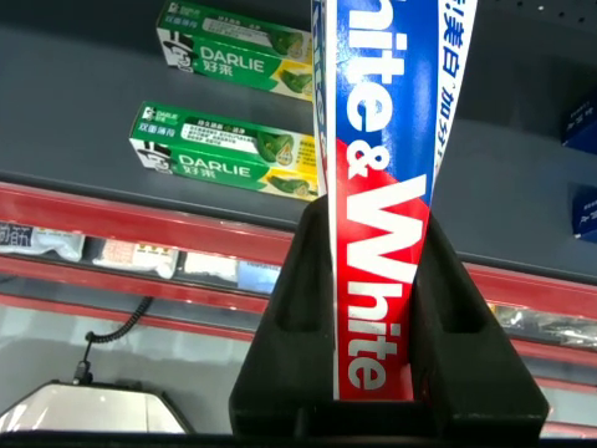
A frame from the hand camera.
<question>Is point (552, 168) located more distant from the camera compared to point (372, 301)? Answer yes or no.</question>
<answer>Yes</answer>
<question>So how far is point (76, 200) from point (0, 32)? A rough figure will do.</question>
<answer>About 0.17 m</answer>
<question>Report the depth value at point (76, 200). A rough figure will do.</question>
<answer>About 0.33 m</answer>
<question>Work out whether point (0, 32) or point (276, 161) is the more distant one.</question>
<answer>Point (0, 32)</answer>
<question>How far off is point (212, 357) from whoever took this picture? A rough figure will do.</question>
<answer>About 1.17 m</answer>
<question>Tell me the distance between point (212, 357) and point (372, 301). A rough figure will do.</question>
<answer>About 1.17 m</answer>
<question>what's the real distance point (276, 161) to point (552, 168)
A rough figure will do.</question>
<answer>About 0.26 m</answer>
